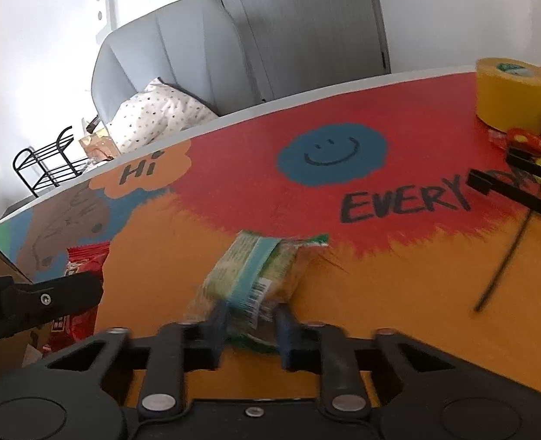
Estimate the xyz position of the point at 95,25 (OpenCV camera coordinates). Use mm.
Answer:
(-941, -1084, 1352)

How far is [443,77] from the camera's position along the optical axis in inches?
12.82

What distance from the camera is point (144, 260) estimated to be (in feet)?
0.80

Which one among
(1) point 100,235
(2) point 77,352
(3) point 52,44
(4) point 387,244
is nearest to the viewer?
(2) point 77,352

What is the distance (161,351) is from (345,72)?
6.292 feet

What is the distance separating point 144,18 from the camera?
78.7 centimetres

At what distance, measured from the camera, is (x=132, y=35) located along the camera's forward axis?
784 mm

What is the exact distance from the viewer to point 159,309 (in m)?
0.20

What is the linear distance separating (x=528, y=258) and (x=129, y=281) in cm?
27.9

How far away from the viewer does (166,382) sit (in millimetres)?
62

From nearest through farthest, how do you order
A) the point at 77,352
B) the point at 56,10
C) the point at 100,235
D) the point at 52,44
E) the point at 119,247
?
the point at 77,352 < the point at 119,247 < the point at 100,235 < the point at 56,10 < the point at 52,44

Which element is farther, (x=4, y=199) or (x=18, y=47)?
(x=4, y=199)

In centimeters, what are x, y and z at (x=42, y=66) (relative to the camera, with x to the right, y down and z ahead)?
(-139.4, -97.6, 147.8)

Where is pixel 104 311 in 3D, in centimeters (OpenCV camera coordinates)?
(-12.5, 6.9, 21.5)

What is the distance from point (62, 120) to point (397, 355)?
2.29 m

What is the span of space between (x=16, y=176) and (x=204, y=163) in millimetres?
2622

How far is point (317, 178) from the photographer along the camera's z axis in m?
0.25

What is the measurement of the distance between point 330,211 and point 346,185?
0.095 feet

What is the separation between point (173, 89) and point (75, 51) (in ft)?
4.10

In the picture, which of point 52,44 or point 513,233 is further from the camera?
point 52,44

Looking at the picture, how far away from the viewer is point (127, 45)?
0.79 metres

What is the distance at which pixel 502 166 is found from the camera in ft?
0.67

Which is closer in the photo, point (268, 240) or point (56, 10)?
point (268, 240)
